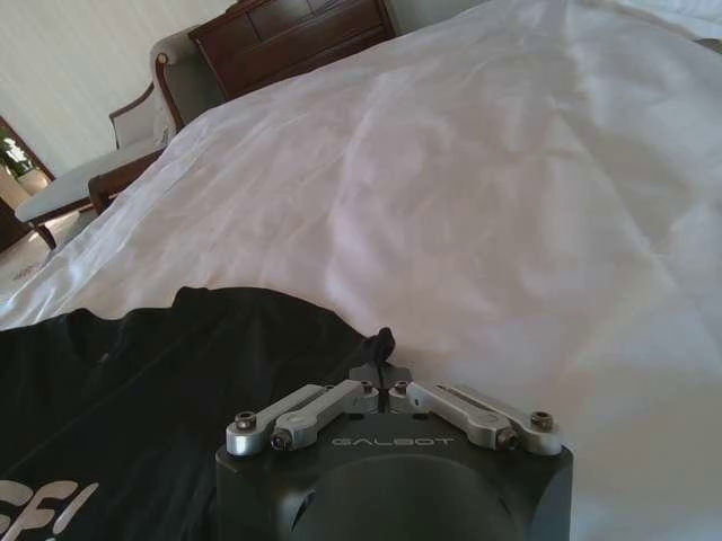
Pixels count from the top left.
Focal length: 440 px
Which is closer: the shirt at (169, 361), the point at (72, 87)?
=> shirt at (169, 361)
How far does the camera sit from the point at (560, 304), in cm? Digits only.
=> 27.2
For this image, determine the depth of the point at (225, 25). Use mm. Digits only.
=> 2578
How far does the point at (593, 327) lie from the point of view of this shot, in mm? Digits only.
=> 248
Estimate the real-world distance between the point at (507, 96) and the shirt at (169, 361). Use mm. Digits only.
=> 474
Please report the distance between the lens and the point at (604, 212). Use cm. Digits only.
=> 31.3
